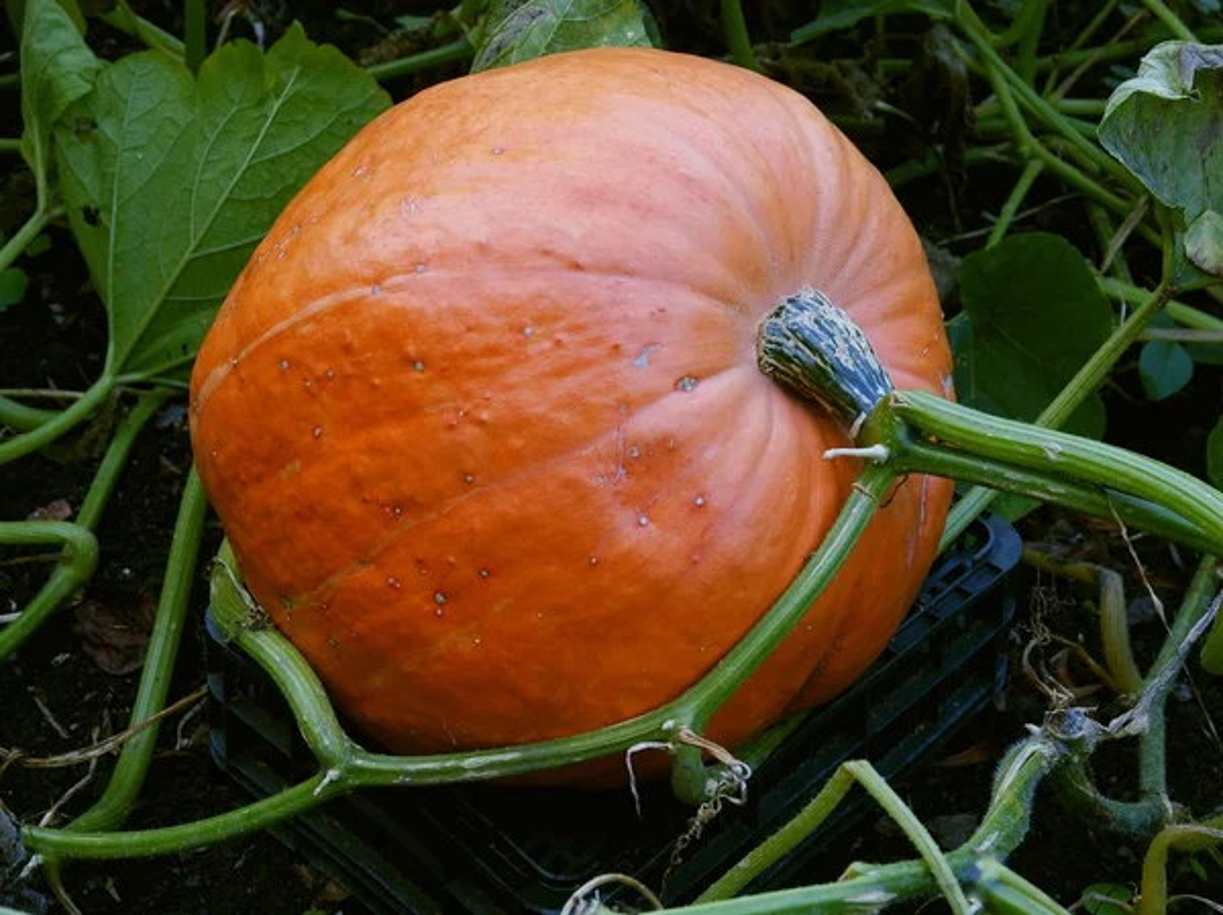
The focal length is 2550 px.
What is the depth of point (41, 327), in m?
1.523
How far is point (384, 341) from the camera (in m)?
1.056
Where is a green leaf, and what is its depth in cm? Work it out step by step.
Pixel: (198, 178)
Edges: (109, 365), (304, 35)
Apparent span = √((304 - 109)² + (365 - 35)²) = 383 px
True span ≈ 20.0 cm
Distance = focal length × true span / apparent span = 2550 × 20.0 / 383 = 133.2 cm
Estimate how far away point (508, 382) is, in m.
1.040
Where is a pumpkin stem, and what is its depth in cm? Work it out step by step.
Pixel: (822, 357)
Edges: (771, 312), (877, 404)
Apparent span = √((877 - 771)² + (404 - 312)²) = 140 px
True span ≈ 5.9 cm
Distance = focal length × true span / apparent span = 2550 × 5.9 / 140 = 107.5 cm
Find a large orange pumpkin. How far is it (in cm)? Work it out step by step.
Pixel: (565, 404)
Edges: (278, 624), (871, 166)
Apparent span = √((871 - 278)² + (624 - 166)²) = 749 px
True span ≈ 31.3 cm
Distance = focal length × true span / apparent span = 2550 × 31.3 / 749 = 106.6 cm
